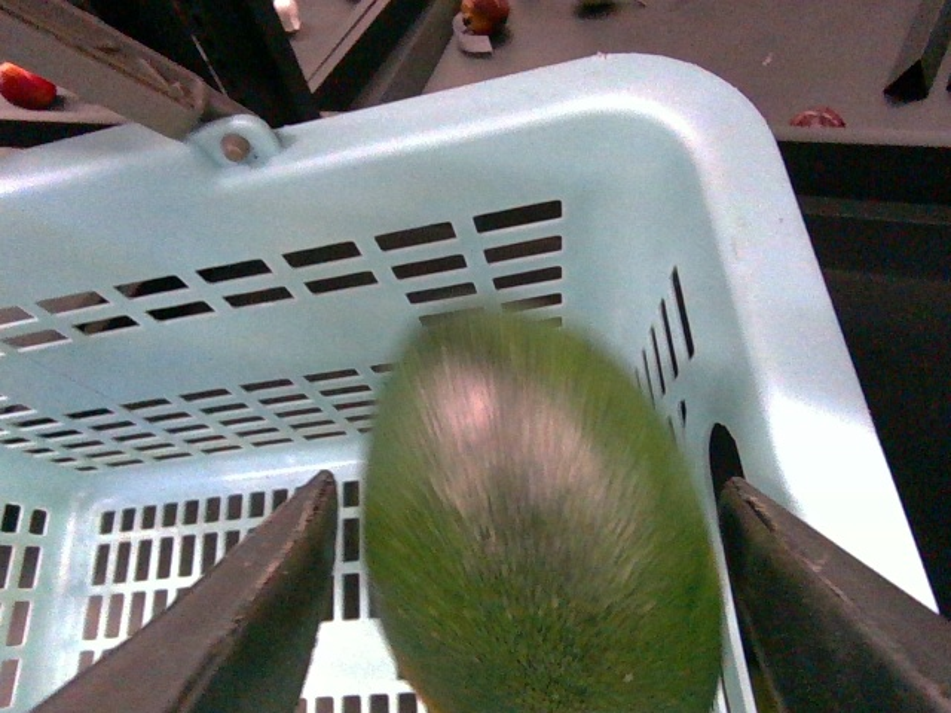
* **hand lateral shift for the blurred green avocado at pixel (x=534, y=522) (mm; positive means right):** 1
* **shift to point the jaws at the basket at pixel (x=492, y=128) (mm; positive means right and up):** -4, 47
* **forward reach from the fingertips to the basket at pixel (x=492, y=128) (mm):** 77
